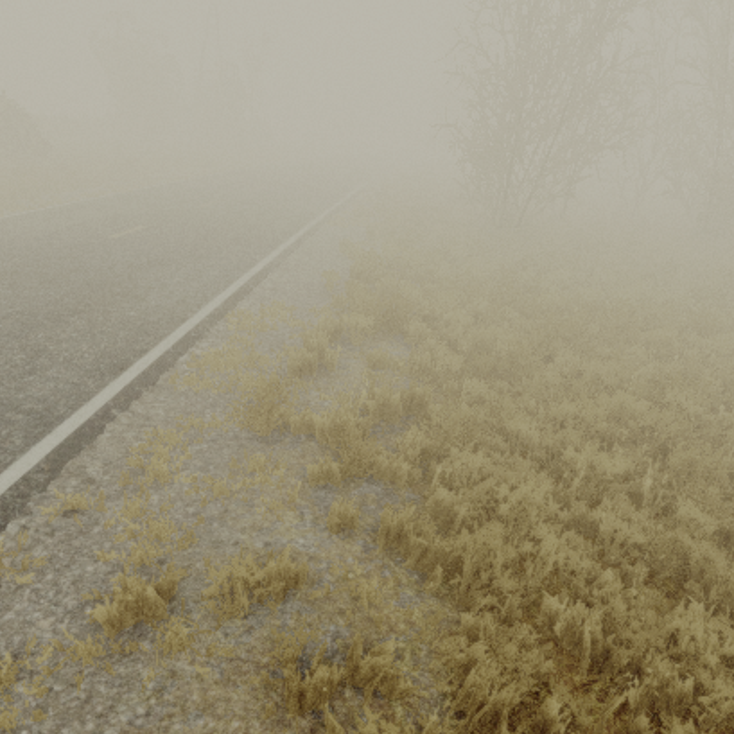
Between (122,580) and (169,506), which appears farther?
(169,506)

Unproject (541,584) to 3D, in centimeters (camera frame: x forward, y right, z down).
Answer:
(458, 146, 182)

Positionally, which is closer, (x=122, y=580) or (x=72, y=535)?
(x=122, y=580)

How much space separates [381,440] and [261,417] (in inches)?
56.7

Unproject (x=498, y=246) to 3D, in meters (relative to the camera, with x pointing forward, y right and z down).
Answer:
(18.94, 4.22, -3.76)

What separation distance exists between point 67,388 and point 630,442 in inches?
269

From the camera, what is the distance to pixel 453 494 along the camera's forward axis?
5.36 meters

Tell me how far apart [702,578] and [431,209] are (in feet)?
67.7

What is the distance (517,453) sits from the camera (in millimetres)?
6276

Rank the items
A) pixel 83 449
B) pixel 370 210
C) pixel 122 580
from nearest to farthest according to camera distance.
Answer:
pixel 122 580
pixel 83 449
pixel 370 210

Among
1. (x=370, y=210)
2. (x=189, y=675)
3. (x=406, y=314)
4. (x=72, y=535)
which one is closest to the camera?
(x=189, y=675)

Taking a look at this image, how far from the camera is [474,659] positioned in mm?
3740

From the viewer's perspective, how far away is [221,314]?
10111 mm

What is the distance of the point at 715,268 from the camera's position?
16735 mm

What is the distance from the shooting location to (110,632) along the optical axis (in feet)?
12.1

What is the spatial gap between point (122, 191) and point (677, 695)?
22485mm

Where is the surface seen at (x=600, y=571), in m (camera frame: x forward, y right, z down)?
(4.76, 2.03, 1.78)

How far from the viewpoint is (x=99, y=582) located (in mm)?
4193

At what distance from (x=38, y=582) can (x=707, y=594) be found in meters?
5.36

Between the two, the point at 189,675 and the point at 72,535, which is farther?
the point at 72,535

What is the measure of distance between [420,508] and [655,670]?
247 centimetres

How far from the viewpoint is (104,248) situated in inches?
507

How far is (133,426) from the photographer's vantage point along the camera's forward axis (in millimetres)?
6388
